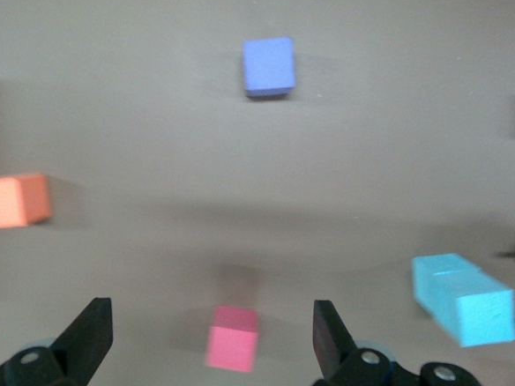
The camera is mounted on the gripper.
Does the TCP fall short of the block near (8, 201) after 0.21 m along its heading? Reply YES or NO.
Answer:
YES.
What planar nudge makes the fingers point straight at the block near (8, 201) in m?
Answer:
0.286 m to the left and 0.008 m up, then it's aligned.
